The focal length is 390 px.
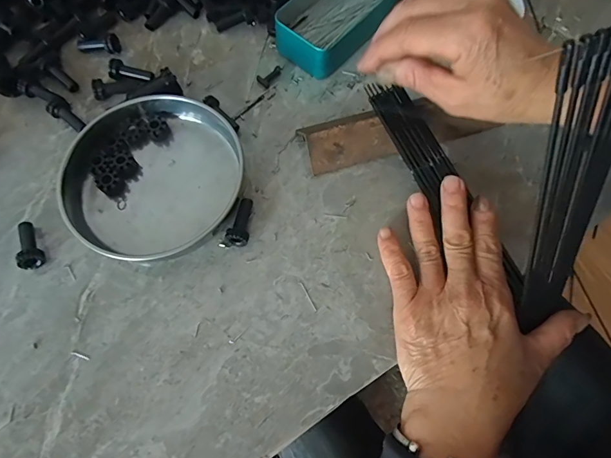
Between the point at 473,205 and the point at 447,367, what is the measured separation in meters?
0.125

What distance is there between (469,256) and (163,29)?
0.364m

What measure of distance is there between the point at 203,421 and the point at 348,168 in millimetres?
221

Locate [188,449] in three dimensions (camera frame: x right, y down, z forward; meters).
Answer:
(-0.077, 0.146, 0.261)

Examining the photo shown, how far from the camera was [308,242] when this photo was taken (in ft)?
1.025

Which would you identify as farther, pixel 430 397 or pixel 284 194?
pixel 284 194

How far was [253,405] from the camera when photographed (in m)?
0.269

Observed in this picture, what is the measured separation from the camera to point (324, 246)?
311 mm

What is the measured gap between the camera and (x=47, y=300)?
297 millimetres

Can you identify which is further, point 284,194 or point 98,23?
point 98,23

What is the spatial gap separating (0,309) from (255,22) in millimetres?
339

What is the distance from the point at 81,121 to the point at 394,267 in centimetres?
30.0

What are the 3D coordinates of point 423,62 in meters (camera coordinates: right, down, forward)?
(0.078, -0.110, 0.258)

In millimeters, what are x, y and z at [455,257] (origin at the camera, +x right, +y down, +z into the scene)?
(106, 20, 278)

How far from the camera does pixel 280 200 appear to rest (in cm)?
32.7

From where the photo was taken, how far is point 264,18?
0.393 m

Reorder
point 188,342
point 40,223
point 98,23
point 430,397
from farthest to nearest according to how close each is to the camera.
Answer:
point 98,23, point 40,223, point 188,342, point 430,397

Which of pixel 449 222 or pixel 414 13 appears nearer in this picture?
pixel 414 13

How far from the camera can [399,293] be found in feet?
0.921

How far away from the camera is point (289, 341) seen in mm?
284

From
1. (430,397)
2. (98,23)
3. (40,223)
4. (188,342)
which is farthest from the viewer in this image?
(98,23)

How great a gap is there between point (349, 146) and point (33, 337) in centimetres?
28.0

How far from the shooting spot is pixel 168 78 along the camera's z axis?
349 millimetres
